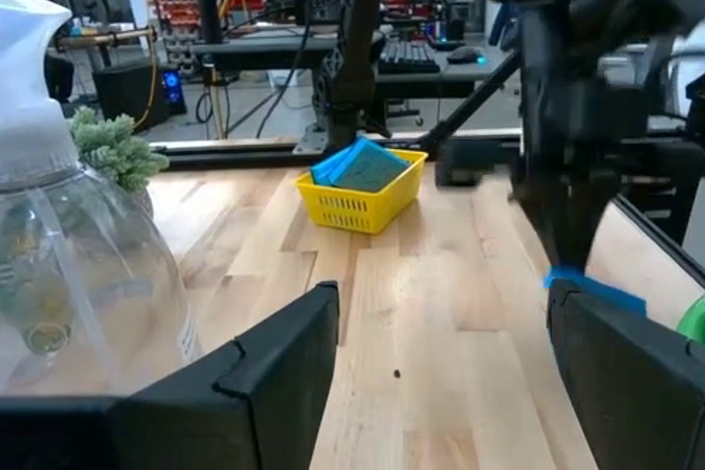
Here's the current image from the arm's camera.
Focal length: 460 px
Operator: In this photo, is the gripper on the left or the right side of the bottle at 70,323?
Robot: right
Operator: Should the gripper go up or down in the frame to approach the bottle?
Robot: down
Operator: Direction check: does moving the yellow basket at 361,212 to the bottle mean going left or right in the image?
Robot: left
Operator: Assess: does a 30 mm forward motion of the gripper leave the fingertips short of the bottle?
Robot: yes
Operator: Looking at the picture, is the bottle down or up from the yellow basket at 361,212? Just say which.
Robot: down
